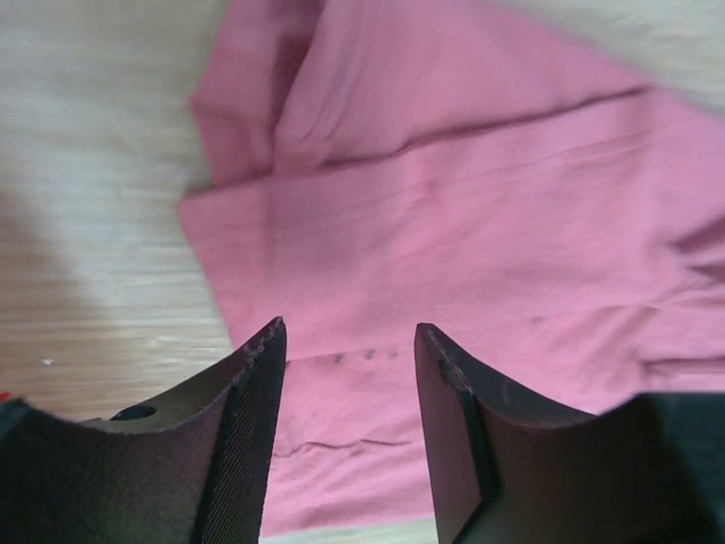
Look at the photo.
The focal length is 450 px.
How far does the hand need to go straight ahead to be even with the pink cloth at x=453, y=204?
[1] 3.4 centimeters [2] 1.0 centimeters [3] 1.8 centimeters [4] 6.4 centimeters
4
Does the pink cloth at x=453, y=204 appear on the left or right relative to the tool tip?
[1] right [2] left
1
